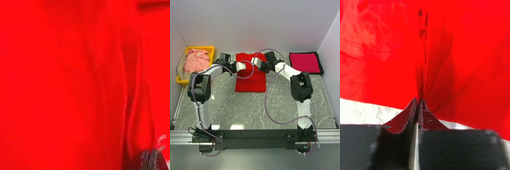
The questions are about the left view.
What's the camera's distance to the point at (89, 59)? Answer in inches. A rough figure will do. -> approx. 7 in
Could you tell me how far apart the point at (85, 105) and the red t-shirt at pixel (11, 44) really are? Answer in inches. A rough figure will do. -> approx. 2 in
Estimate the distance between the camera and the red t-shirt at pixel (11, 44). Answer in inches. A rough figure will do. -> approx. 7 in
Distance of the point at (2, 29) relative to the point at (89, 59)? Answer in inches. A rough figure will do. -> approx. 2 in
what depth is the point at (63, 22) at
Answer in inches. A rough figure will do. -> approx. 7 in
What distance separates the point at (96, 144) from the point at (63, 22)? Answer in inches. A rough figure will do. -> approx. 3 in
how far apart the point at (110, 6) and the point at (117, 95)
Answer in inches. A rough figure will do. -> approx. 2 in
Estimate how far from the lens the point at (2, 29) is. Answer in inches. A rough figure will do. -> approx. 7 in
